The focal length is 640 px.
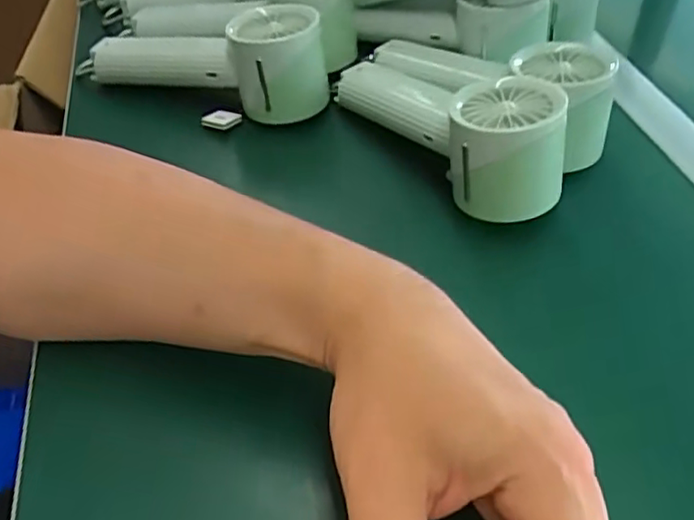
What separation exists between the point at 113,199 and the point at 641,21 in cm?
101.5

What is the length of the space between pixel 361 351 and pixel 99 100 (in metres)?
0.35

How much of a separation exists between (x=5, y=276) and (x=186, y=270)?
0.294 feet

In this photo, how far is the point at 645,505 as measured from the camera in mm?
427

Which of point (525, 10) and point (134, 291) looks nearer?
point (134, 291)

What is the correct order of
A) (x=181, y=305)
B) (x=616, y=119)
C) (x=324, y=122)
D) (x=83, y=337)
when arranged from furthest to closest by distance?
(x=324, y=122), (x=616, y=119), (x=83, y=337), (x=181, y=305)

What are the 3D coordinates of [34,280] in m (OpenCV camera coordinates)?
(-0.136, 0.009, 0.276)

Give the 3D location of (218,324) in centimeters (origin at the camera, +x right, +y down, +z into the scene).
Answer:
(-5.3, 2.7, 26.2)

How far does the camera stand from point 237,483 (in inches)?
11.03

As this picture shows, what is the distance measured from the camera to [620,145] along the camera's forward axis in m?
0.40

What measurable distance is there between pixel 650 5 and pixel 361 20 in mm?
724

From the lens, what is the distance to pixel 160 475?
281 mm

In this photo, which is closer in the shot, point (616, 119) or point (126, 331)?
point (126, 331)

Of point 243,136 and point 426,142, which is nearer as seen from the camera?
point 426,142

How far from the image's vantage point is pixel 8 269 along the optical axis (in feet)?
0.91

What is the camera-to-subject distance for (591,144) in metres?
0.40

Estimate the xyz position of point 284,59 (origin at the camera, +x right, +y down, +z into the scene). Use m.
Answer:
(-0.041, -0.130, 0.413)

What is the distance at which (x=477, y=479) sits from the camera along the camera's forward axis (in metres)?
0.19

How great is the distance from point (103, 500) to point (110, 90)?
318 mm

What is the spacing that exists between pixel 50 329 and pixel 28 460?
0.06m

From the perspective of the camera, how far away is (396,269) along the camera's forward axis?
0.807 feet

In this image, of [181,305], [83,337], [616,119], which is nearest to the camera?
[181,305]

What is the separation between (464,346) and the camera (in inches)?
8.39
